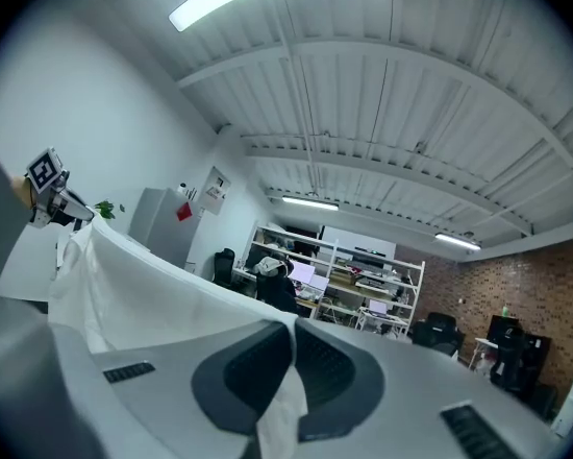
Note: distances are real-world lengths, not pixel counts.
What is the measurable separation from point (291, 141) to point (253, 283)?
2822 mm

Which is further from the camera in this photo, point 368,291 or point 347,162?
point 368,291

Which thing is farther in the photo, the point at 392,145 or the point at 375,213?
the point at 375,213

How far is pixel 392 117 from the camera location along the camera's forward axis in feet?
4.033

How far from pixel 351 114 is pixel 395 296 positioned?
3294 millimetres

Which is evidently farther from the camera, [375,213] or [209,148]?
[375,213]

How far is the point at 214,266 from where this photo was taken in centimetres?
239.9

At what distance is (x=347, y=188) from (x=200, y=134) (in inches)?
101.80

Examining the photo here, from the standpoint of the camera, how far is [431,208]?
221.2cm

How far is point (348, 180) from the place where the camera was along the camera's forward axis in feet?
8.550

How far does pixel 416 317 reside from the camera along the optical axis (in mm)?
3398

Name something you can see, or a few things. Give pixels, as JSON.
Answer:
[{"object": "cloth", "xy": [154, 300]}]

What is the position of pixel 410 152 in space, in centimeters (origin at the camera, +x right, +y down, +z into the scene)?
(149.4, -96.0, 149.9)

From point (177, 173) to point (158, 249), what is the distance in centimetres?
102.6

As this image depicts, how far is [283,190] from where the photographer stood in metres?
3.860

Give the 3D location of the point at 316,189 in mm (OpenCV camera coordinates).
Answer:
(532, -728, 2759)

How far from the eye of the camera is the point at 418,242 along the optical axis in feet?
10.052

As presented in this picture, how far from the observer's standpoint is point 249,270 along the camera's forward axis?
3.167m
